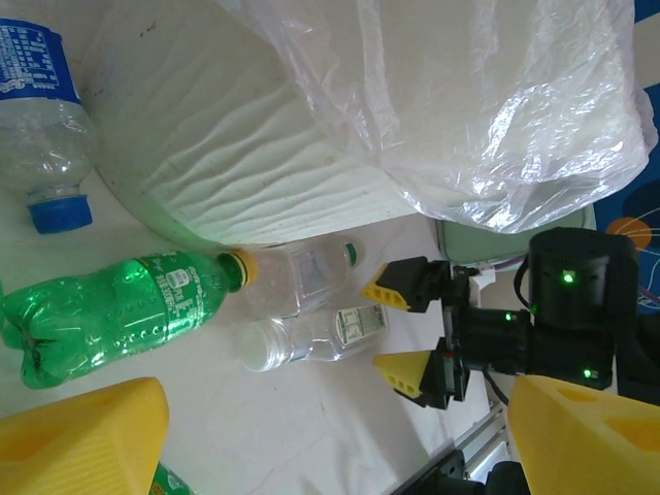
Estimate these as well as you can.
Before grasping the blue cap @ (63, 213), should you move the gripper right?
A: No
B: Yes
=> A
Determine if the end effector, advanced 6 cm along its pointing direction, would still be short of the blue cap @ (63, 213).
A: Yes
B: No
=> A
quick check: the green bottle @ (74, 325) left or right of the tool tip
A: left
B: right
=> A
Along the approach axis, how far is the green bottle @ (74, 325) ahead of the jaws?
A: 16 cm
B: 10 cm
=> B
